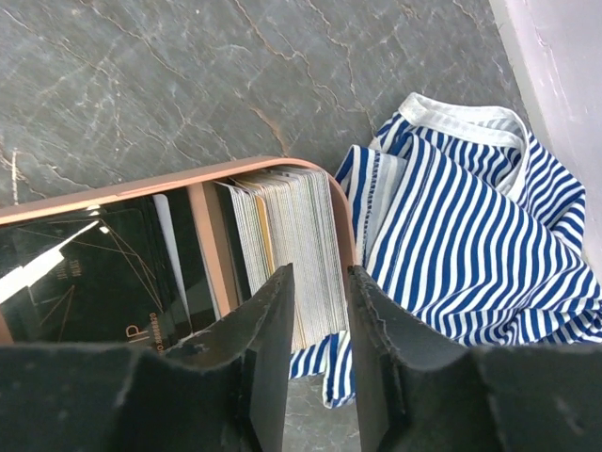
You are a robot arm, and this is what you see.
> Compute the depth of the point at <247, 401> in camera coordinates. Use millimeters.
I'd say 58 millimeters.
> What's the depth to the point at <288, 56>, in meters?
0.232 meters, roughly.
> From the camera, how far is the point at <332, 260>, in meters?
I'd estimate 0.201 meters.
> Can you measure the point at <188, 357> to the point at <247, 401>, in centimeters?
~1.7 centimeters
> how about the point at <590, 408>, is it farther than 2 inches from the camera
no
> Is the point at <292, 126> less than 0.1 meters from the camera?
no
